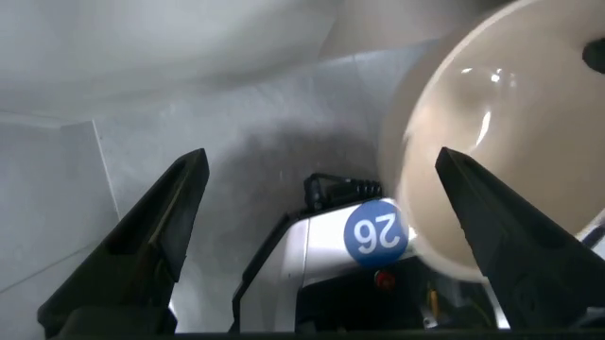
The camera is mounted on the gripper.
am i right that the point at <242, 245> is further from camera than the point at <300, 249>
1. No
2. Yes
2
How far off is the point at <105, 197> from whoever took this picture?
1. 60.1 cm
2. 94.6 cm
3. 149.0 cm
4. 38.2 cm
1
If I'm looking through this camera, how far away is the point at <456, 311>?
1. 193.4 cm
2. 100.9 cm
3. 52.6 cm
3
